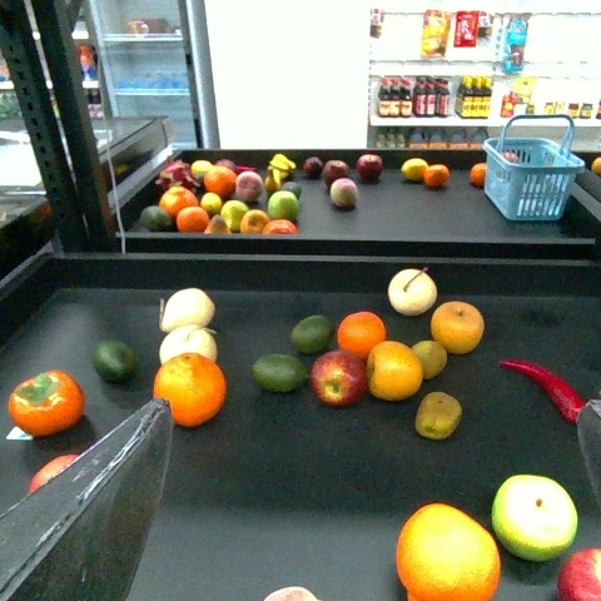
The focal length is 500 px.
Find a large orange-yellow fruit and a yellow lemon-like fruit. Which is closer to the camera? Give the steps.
Large orange-yellow fruit: at (446, 551), depth ~ 44.0 cm
Yellow lemon-like fruit: at (415, 169), depth ~ 161.1 cm
Compare the depths: 44.0 < 161.1
Closer: large orange-yellow fruit
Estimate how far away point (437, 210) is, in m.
1.395
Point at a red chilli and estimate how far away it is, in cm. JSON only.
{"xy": [565, 396], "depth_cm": 69.7}
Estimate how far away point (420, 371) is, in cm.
71.3
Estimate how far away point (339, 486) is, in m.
0.595
